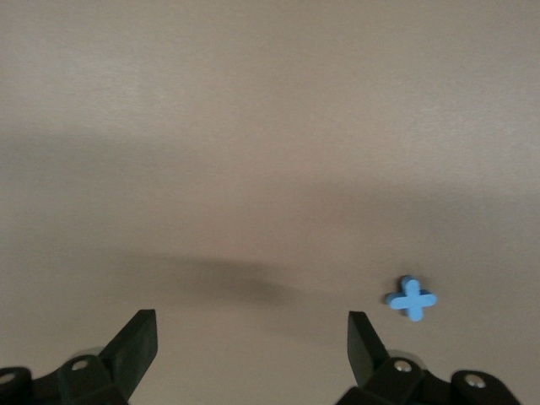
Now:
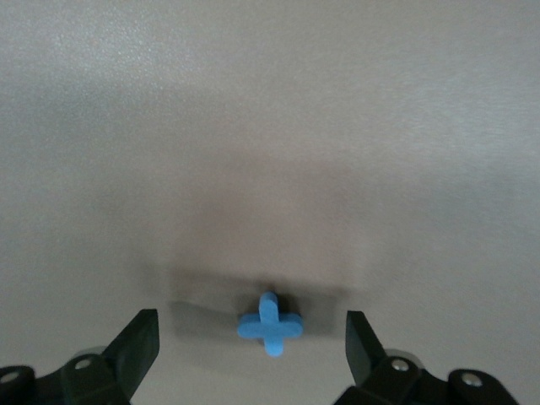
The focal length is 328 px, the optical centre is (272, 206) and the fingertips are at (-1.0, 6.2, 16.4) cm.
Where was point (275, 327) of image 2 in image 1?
[417, 299]
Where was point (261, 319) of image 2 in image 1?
[408, 294]
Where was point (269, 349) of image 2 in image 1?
[413, 316]
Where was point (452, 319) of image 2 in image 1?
out of view
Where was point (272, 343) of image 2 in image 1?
[414, 312]
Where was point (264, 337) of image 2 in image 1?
[409, 307]
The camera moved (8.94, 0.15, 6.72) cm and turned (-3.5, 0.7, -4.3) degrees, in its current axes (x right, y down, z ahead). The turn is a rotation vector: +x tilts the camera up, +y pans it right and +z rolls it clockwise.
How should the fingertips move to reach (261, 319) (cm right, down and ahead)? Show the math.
In image 1: (408, 294)
Lens distortion: small
With the camera's turn undone = (408, 294) rotated by (3.5, -0.7, 4.3) degrees = (395, 282)
Shift in x = 395 - 261 = 134 px
Pixels from centre = 395 - 272 = 123 px
Depth = (focal length × move right - pixels from centre × move ahead) / shift = (328 × 8.94 - 123 × 6.72) / 134 = (2932.32 - 826.56) / 134 = 2105.76 / 134 = 15.7 cm
Right of the camera = (x - centre x) × depth / focal length = (261 - 272) × 15.7 / 328 = -0.5 cm
Down from the camera = (y - centre y) × depth / focal length = (319 - 206) × 15.7 / 328 = 5.4 cm
From the fingertips = (right, down, depth) - fingertips = (-0.5, 5.4, 15.7) - (-1.0, 6.2, 16.4) = (0.5, -0.8, -0.7) cm
Between the fingers? yes
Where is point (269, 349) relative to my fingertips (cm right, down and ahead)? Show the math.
In image 1: (413, 316)
Lens distortion: small
With the camera's turn undone = (413, 316) rotated by (3.5, -0.7, 4.3) degrees = (398, 303)
Shift in x = 398 - 269 = 129 px
Pixels from centre = 398 - 272 = 126 px
Depth = (focal length × move right - pixels from centre × move ahead) / shift = (328 × 8.94 - 126 × 6.72) / 129 = (2932.32 - 846.72) / 129 = 2085.6 / 129 = 16.2 cm
Right of the camera = (x - centre x) × depth / focal length = (269 - 272) × 16.2 / 328 = -0.1 cm
Down from the camera = (y - centre y) × depth / focal length = (349 - 206) × 16.2 / 328 = 7.1 cm
From the fingertips = (right, down, depth) - fingertips = (-0.1, 7.1, 16.2) - (-1.0, 6.2, 16.4) = (0.9, 0.9, -0.2) cm
Between the fingers? yes
